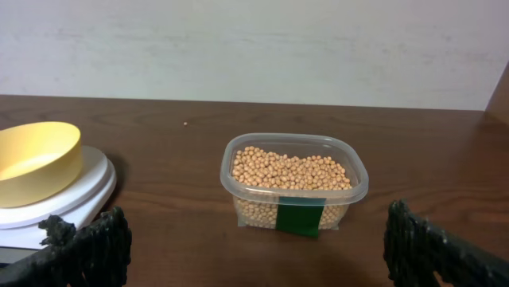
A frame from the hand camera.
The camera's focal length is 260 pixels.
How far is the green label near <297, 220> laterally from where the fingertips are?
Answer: Close to 0.048 m right.
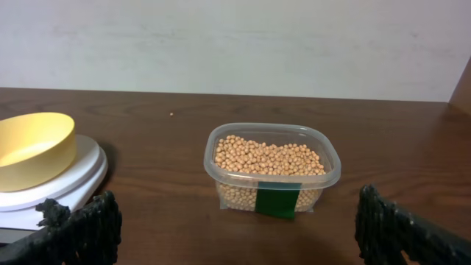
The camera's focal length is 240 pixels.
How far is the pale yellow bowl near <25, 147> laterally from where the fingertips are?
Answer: Close to 0.284 m left.
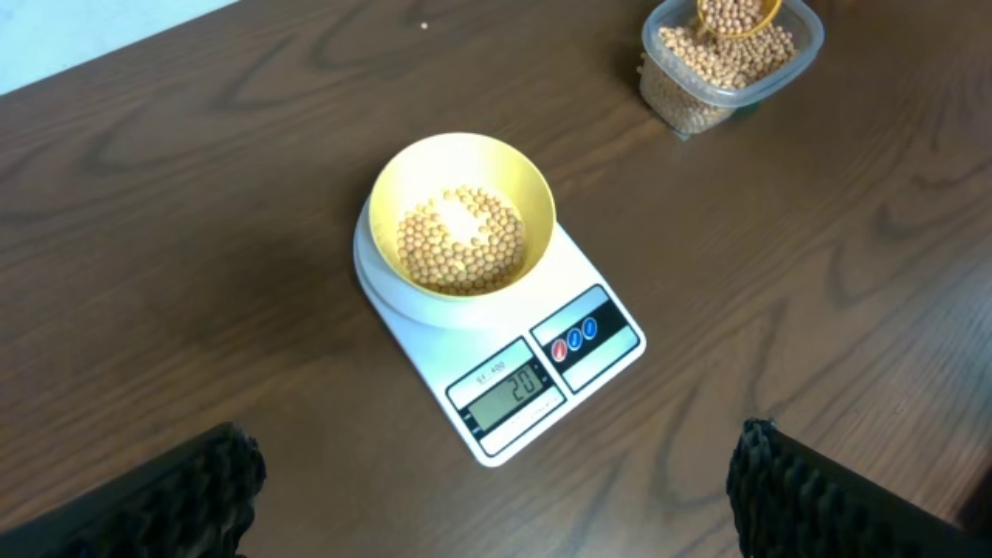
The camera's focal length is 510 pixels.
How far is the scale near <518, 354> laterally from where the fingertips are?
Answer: Close to 0.013 m right.
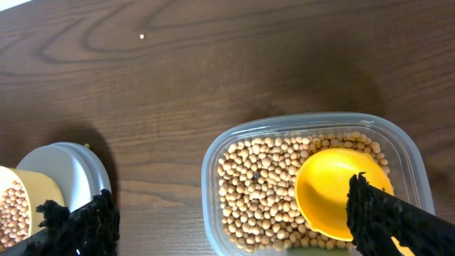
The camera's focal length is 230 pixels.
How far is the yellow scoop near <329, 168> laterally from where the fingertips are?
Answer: Close to 0.081 m right.
